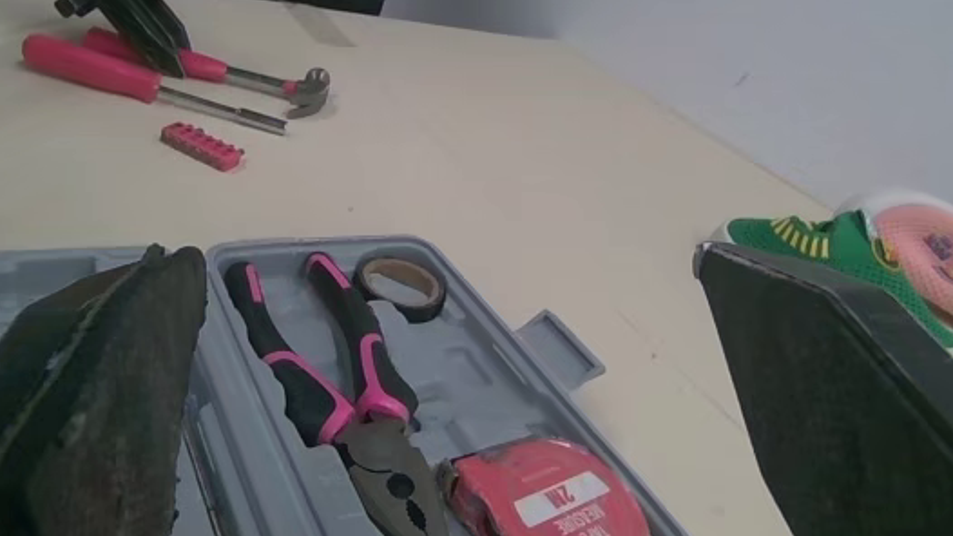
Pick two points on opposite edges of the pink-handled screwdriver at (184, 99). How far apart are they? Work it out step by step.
Real size ~ 16.6 cm
Endpoints: (24, 47), (284, 133)
Size in pixels = sqrt((284 - 24)**2 + (133 - 47)**2) = 274 px
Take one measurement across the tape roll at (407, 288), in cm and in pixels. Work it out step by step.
Real size ~ 4.3 cm
Endpoints: (362, 264), (441, 307)
Size in pixels = sqrt((441 - 362)**2 + (307 - 264)**2) = 90 px
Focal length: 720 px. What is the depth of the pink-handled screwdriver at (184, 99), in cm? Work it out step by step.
Depth = focal length * real size / size in pixels = 720 * 16.6 / 274 = 43.6 cm
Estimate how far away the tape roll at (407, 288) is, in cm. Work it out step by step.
Depth = focal length * real size / size in pixels = 720 * 4.3 / 90 = 34.4 cm
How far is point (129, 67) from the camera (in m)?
0.46
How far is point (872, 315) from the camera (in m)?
0.07
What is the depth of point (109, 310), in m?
0.07
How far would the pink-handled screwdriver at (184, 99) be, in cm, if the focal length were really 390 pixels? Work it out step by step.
Depth = focal length * real size / size in pixels = 390 * 16.6 / 274 = 23.6 cm
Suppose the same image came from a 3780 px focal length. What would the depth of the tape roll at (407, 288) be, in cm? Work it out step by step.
Depth = focal length * real size / size in pixels = 3780 * 4.3 / 90 = 180.6 cm
